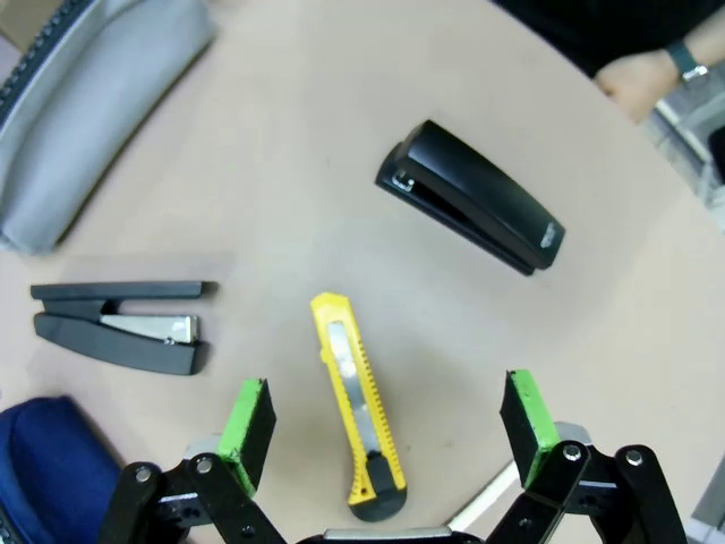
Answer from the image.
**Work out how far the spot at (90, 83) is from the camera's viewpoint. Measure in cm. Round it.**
roughly 18 cm

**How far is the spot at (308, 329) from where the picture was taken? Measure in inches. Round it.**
roughly 10 in

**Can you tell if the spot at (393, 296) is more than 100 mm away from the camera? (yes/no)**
yes

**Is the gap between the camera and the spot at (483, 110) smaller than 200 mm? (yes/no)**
no

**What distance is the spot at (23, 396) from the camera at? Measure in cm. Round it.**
roughly 22 cm

